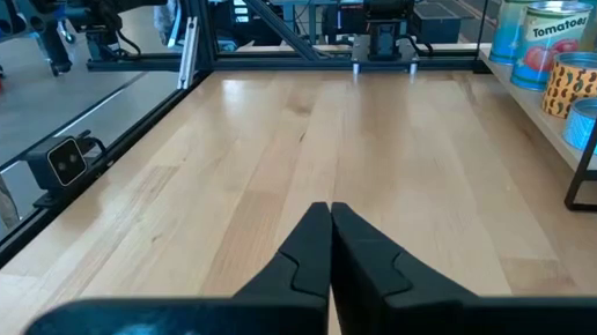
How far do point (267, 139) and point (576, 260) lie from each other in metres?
0.354

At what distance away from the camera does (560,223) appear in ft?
1.104

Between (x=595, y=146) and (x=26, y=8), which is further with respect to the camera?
(x=26, y=8)

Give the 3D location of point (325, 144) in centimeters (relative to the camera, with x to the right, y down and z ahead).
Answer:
(3.5, -2.9, 48.3)

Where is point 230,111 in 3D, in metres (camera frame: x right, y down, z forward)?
(-0.108, -0.090, 0.596)

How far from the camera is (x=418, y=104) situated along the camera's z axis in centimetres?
57.6

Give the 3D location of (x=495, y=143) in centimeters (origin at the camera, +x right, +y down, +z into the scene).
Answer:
(24.3, -2.9, 46.1)

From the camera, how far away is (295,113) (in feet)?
1.879

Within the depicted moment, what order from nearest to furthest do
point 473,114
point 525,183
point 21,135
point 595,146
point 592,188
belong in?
1. point 595,146
2. point 592,188
3. point 525,183
4. point 473,114
5. point 21,135

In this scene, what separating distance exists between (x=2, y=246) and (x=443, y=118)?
53.4cm

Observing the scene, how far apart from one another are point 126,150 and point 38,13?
14.38 inches

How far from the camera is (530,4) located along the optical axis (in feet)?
1.544

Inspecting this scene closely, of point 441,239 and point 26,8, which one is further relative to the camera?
point 26,8

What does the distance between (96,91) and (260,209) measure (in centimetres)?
307.1

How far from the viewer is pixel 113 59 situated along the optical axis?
2.664 ft

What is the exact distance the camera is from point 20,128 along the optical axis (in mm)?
2408

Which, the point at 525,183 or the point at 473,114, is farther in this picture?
the point at 473,114

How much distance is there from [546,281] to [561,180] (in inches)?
6.03

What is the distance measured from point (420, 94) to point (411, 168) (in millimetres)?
232

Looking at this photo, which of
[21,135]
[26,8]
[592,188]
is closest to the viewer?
[592,188]

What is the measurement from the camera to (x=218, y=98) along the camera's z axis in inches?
25.36

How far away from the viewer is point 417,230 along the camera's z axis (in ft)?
1.114

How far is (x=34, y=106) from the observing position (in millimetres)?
2714
